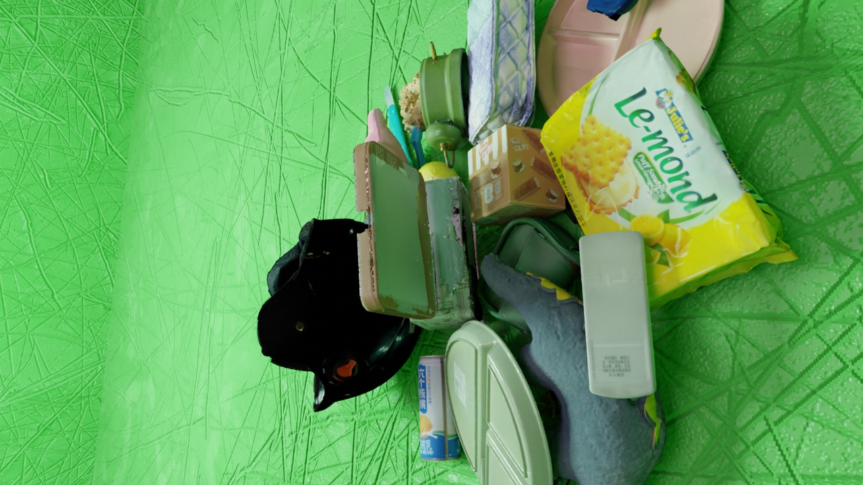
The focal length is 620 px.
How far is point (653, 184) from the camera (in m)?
0.562
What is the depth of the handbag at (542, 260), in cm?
71.6
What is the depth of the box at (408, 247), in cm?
71.8
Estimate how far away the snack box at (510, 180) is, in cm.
73.3
